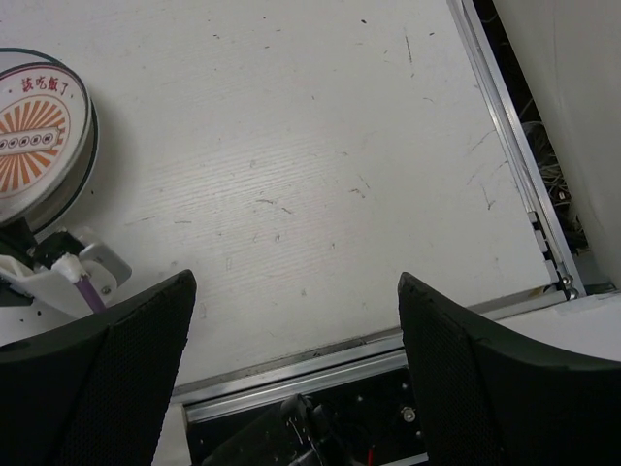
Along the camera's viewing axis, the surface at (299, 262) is 34.6 cm out.
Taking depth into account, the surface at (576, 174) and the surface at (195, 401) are 42.1 cm apart.
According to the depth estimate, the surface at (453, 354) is 9.1 cm from the camera.
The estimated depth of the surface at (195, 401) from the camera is 33.2 cm.
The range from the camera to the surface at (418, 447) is 31.4 cm.
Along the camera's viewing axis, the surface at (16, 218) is 32.2 cm out.
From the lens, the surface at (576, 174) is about 37.2 cm away.
